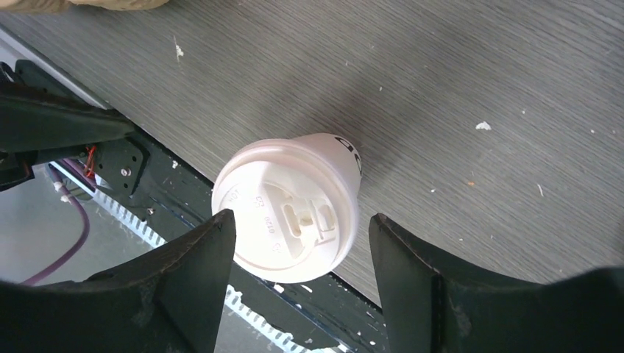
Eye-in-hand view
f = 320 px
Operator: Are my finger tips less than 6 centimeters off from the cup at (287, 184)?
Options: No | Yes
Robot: Yes
